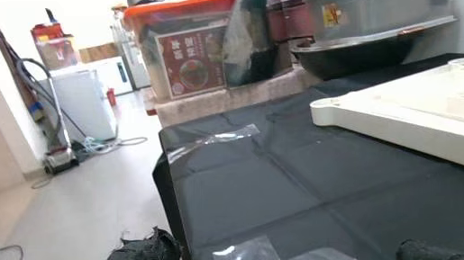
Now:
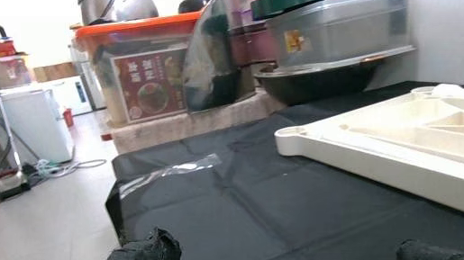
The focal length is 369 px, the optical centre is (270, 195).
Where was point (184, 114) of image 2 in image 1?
[223, 90]
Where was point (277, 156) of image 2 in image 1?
[312, 126]
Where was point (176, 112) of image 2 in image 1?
[215, 87]
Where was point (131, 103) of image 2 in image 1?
[174, 80]
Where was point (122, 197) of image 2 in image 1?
[170, 162]
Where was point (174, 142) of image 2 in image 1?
[214, 115]
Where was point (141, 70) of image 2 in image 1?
[183, 48]
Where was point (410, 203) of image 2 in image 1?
[435, 165]
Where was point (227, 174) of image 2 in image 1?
[265, 142]
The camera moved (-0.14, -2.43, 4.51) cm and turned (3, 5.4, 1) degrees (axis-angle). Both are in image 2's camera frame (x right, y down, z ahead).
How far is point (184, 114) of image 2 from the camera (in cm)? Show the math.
Same point in image 1: (223, 90)
Lens distortion: small
With the camera's turn undone = (223, 90) rotated by (-3, -5.4, -1) degrees = (186, 110)
Shift in y = 110 - 114 = -4 px, too small to triangulate
Estimated depth ≈ 112.4 cm
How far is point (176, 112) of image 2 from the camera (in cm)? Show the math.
Same point in image 1: (215, 87)
Lens distortion: small
With the camera's turn undone = (215, 87) rotated by (-3, -5.4, -1) degrees = (178, 107)
Shift in y = 107 - 112 = -5 px, too small to triangulate
Estimated depth ≈ 113.9 cm
